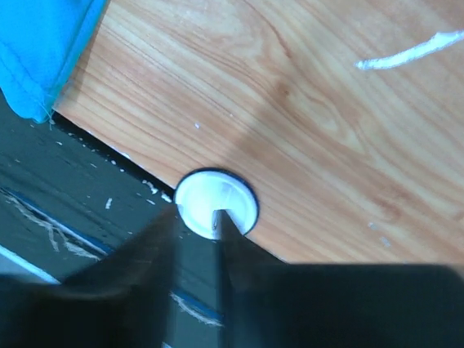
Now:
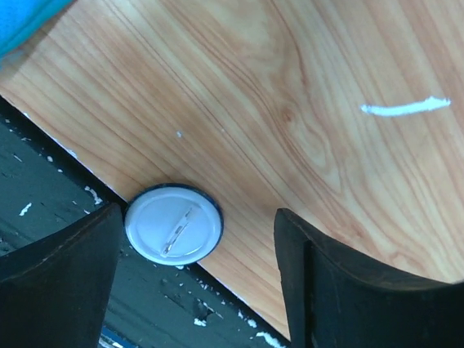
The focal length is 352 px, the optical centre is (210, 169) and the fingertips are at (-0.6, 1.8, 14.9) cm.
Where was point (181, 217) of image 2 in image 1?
[218, 196]
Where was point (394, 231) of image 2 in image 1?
[447, 189]
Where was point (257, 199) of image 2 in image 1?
[283, 173]
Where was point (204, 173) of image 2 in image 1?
[228, 156]
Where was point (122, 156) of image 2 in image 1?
[161, 152]
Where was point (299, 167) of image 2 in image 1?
[313, 137]
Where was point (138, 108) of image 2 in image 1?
[160, 111]
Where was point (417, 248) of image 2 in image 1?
out of view
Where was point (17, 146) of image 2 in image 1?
[91, 156]
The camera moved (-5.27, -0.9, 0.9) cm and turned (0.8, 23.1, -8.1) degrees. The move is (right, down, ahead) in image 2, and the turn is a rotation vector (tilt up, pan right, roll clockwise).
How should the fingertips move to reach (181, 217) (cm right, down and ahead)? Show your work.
Same point in image 1: (218, 196)
Lens distortion: small
With the camera's turn undone = (218, 196) rotated by (-0.8, -23.1, 8.1) degrees = (65, 194)
Shift in x = 65 - 181 = -116 px
Pixels from centre = 65 - 210 = -145 px
Depth = (focal length × move right - pixels from centre × move ahead) / shift = (352 × (-5.27) - (-145) × 0.9) / (-116) = (-1855.04 - (-130.5)) / (-116) = -1724.54 / (-116) = 14.9 cm
Right of the camera = (x - centre x) × depth / focal length = (181 - 210) × 14.9 / 352 = -1.2 cm
Down from the camera = (y - centre y) × depth / focal length = (217 - 169) × 14.9 / 352 = 2.0 cm
From the fingertips = (right, down, depth) - fingertips = (-1.2, 2.0, 14.9) - (-0.6, 1.8, 14.9) = (-0.6, 0.2, 0.0) cm
Between the fingers? yes
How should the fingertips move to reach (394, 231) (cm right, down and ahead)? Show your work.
Same point in image 1: (447, 189)
Lens distortion: small
With the camera's turn undone = (447, 189) rotated by (-0.8, -23.1, 8.1) degrees = (274, 210)
Shift in x = 274 - 394 = -120 px
Pixels from centre = 274 - 210 = 64 px
Depth = (focal length × move right - pixels from centre × move ahead) / shift = (352 × (-5.27) - 64 × 0.9) / (-120) = (-1855.04 - 57.6) / (-120) = -1912.64 / (-120) = 15.9 cm
Right of the camera = (x - centre x) × depth / focal length = (394 - 210) × 15.9 / 352 = 8.3 cm
Down from the camera = (y - centre y) × depth / focal length = (231 - 169) × 15.9 / 352 = 2.8 cm
From the fingertips = (right, down, depth) - fingertips = (8.3, 2.8, 15.9) - (-0.6, 1.8, 14.9) = (8.9, 1.0, 1.0) cm
Between the fingers? no
